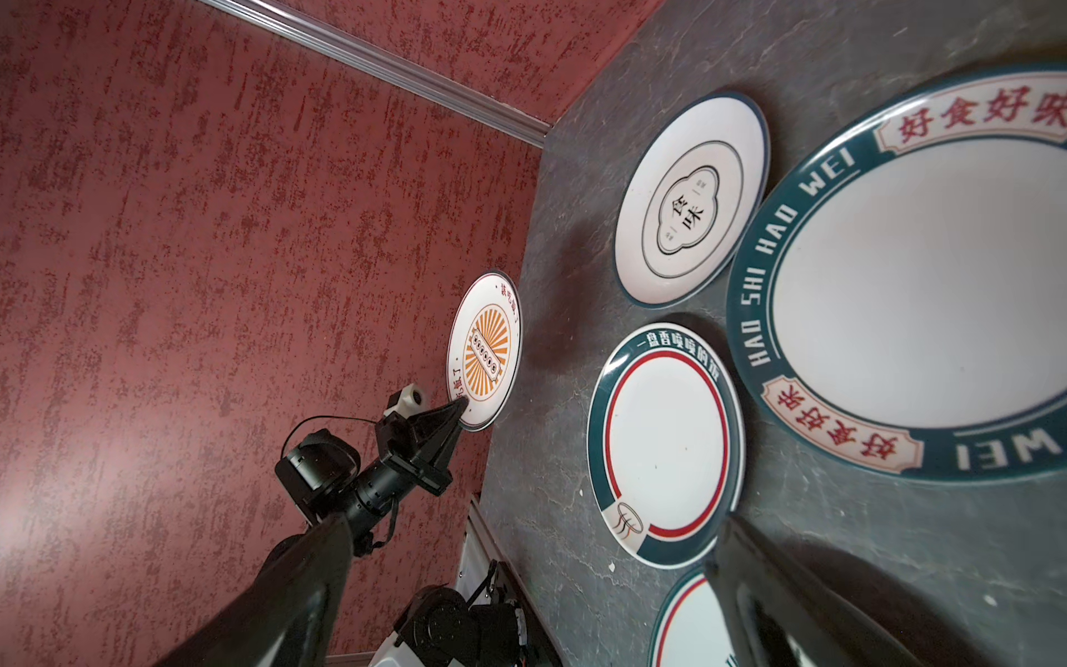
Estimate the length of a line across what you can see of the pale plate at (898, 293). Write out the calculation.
Real size ~ 17.8 cm
Edges: (897, 101), (897, 474)
Size in the image = 474 - 101 = 373 px
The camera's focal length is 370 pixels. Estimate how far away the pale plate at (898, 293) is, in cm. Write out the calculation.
Depth = focal length * real size / size in the image = 370 * 17.8 / 373 = 17.7 cm
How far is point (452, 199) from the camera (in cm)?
75.8
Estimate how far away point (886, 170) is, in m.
0.204
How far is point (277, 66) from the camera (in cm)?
64.6
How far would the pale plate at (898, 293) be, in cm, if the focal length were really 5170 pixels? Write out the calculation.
Depth = focal length * real size / size in the image = 5170 * 17.8 / 373 = 246.7 cm
